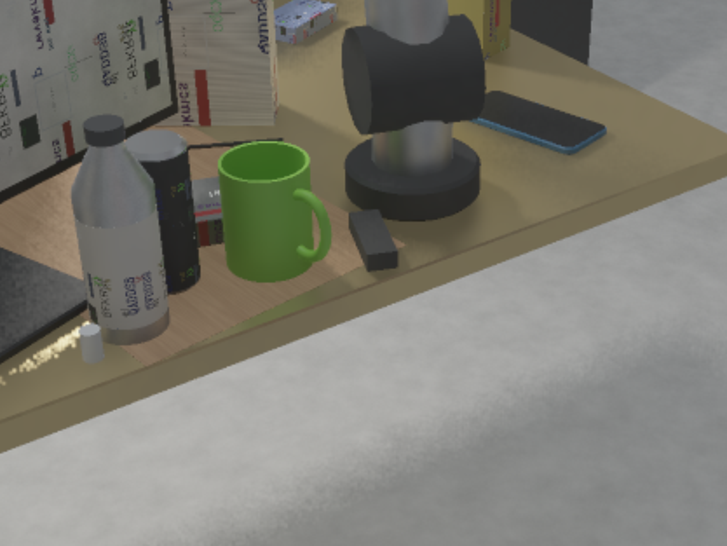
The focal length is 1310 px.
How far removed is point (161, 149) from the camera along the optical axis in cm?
106.2

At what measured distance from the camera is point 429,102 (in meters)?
1.177

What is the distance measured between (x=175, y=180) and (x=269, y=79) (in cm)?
33.8

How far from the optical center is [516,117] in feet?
4.584

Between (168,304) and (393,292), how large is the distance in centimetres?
19.8

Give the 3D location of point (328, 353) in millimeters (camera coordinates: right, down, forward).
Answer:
(-64, 150, 2449)

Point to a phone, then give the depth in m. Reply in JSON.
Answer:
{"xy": [537, 122], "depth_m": 1.385}

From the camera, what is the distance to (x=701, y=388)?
2324mm

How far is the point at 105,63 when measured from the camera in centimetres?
115.4

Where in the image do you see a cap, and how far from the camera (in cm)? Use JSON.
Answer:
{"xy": [91, 342], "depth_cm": 103.4}

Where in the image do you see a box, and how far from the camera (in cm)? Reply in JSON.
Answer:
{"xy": [222, 27], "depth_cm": 135.0}

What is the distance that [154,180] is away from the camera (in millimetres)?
1063

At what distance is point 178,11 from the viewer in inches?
52.88

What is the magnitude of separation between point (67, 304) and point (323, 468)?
112.5cm

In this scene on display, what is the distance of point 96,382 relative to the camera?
1022mm

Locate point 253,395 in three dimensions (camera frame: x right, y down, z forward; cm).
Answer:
(-19.5, 21.7, 234.6)
